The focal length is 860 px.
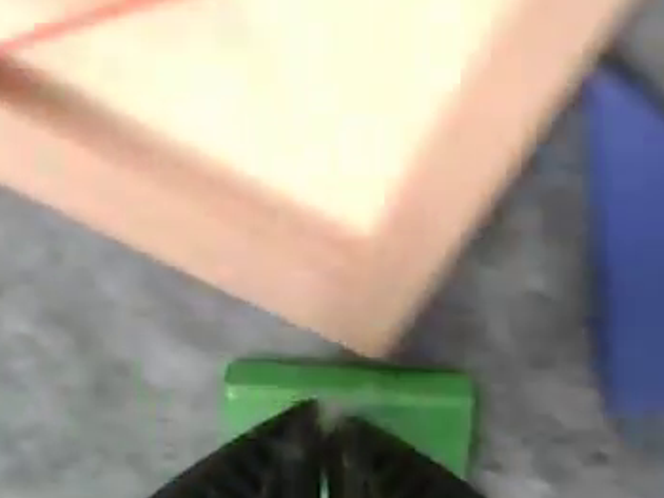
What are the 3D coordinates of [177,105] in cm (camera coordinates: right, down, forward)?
(-1.8, -1.7, 10.3)

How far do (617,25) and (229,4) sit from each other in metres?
0.044

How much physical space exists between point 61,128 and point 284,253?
0.096 feet

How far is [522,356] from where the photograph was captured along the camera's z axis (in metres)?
0.118

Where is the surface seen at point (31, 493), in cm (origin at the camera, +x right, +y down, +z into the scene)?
(-4.8, 3.9, 13.8)

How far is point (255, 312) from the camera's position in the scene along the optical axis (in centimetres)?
11.9

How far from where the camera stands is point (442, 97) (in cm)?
9.9

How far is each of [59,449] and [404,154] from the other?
0.072m

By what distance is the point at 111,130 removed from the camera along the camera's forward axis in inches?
4.07

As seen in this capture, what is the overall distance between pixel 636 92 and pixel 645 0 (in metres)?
0.010

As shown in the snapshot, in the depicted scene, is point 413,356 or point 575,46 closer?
point 575,46

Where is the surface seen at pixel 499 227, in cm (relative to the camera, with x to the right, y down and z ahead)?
(2.1, -0.3, 11.0)

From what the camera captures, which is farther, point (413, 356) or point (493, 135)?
point (413, 356)

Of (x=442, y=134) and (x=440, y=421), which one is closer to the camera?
(x=442, y=134)

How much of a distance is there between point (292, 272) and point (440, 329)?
0.080ft

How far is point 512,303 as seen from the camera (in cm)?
11.5

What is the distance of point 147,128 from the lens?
0.343 feet

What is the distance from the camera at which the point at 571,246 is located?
11.0 centimetres

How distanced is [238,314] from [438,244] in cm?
3.2

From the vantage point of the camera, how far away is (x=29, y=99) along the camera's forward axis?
0.102 metres

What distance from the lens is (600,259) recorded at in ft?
0.343
